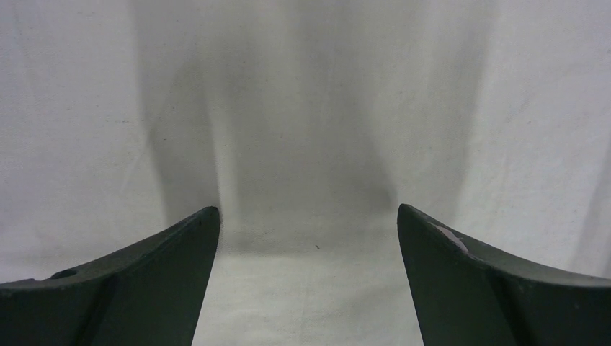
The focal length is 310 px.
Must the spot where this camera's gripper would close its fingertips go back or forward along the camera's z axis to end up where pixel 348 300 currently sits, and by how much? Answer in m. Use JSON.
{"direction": "forward", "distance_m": 0.025}

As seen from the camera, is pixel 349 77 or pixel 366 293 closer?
pixel 349 77

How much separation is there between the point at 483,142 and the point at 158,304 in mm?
150

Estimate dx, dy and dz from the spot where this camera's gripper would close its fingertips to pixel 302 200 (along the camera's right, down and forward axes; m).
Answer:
(-0.002, -0.006, 0.003)

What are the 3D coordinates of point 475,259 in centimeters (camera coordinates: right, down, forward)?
(4.4, 2.3, 8.2)

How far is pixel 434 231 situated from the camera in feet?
0.35

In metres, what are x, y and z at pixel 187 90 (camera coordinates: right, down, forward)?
(-0.052, -0.035, 0.132)

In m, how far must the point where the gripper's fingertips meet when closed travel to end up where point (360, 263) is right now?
0.04

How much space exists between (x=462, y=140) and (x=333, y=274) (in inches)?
3.71

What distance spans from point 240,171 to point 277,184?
1.8 cm

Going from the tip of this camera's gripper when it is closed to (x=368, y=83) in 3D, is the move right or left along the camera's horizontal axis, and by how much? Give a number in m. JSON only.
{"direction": "right", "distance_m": 0.027}

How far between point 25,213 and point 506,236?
0.24m

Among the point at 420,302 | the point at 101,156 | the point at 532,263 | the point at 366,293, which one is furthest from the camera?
the point at 366,293

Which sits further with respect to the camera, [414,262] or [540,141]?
[540,141]

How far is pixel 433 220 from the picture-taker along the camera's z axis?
0.390 feet

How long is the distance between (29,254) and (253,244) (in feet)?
0.36

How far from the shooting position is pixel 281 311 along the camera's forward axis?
17.4cm

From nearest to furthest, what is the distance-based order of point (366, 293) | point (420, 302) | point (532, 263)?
1. point (532, 263)
2. point (420, 302)
3. point (366, 293)

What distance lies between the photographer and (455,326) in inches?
3.52

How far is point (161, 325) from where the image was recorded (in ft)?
0.30

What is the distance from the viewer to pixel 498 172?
15.5cm

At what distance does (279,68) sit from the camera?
13.2 centimetres

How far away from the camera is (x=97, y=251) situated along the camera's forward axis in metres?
0.15

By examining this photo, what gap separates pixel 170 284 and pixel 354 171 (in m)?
0.09

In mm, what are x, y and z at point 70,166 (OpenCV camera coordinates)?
(-108, -4, 139)

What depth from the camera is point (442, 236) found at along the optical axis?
102 millimetres
